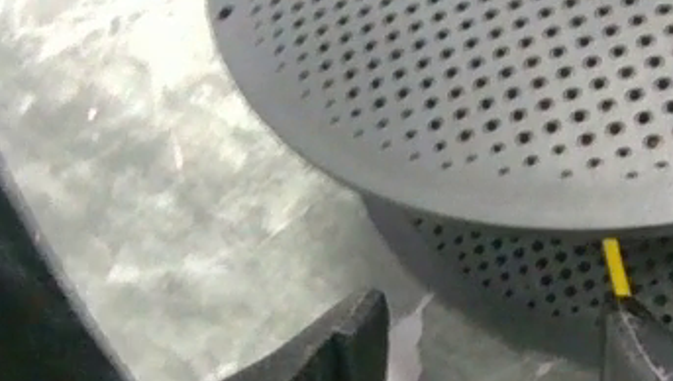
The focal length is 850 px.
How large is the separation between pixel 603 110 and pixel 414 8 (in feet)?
0.15

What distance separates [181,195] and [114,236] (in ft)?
0.08

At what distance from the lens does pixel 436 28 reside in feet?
0.50

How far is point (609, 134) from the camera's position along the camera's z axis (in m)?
0.12

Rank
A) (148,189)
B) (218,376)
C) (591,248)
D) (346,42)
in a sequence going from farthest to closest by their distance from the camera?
(148,189) > (218,376) > (591,248) > (346,42)

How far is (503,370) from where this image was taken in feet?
0.61

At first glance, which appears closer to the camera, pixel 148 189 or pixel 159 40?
pixel 148 189

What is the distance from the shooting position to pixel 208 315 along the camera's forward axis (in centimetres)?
23.7

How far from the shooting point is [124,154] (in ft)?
0.95

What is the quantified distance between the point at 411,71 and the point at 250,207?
0.357 ft

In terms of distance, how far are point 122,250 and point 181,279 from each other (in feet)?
0.09

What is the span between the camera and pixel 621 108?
12.6 centimetres

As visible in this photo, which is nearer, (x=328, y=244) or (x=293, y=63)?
(x=293, y=63)

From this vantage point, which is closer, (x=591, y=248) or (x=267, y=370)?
(x=267, y=370)

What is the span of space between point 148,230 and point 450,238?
10.1 centimetres

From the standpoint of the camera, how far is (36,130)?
1.043ft

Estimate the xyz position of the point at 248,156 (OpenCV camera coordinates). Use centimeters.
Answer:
(-2.4, -1.0, 26.1)

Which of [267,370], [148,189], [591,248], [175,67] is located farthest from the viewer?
[175,67]

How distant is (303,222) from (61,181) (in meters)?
0.10

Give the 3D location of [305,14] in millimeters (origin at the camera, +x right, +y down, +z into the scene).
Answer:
(-5, -34, 172)

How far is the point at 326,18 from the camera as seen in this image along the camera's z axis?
0.17 meters

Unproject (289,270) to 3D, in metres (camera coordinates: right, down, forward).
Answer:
(-0.011, 0.021, 0.232)

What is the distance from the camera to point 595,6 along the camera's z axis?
0.453 feet
